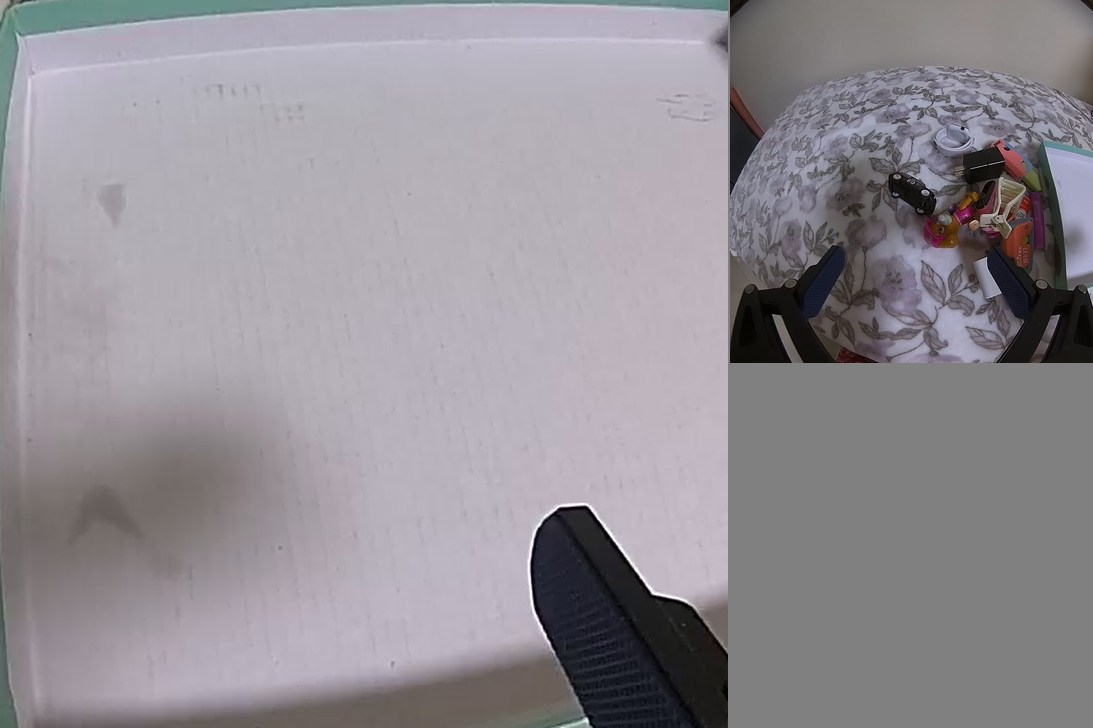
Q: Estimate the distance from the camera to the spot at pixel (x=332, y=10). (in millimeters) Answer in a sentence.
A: The distance between the lens and the spot at pixel (x=332, y=10) is 257 mm.
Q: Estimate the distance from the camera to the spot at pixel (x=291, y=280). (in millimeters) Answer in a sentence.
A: The distance between the lens and the spot at pixel (x=291, y=280) is 229 mm.
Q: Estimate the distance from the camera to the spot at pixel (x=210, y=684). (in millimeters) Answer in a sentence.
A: The distance between the lens and the spot at pixel (x=210, y=684) is 182 mm.
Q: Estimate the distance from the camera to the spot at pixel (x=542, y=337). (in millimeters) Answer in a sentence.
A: The distance between the lens and the spot at pixel (x=542, y=337) is 233 mm.
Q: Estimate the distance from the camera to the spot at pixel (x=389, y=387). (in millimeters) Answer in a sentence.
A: The distance between the lens and the spot at pixel (x=389, y=387) is 220 mm.
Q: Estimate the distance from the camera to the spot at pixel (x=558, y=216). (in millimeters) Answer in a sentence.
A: The distance between the lens and the spot at pixel (x=558, y=216) is 252 mm.
